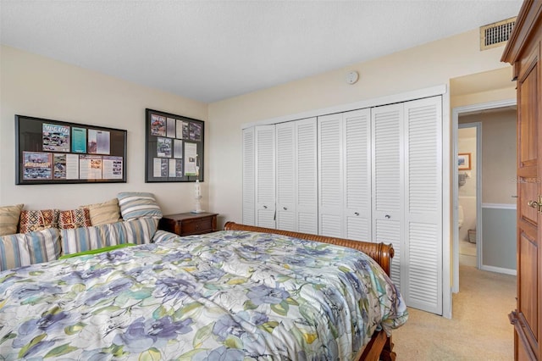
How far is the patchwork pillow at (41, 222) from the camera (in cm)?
245.5
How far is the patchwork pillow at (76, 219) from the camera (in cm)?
265.8
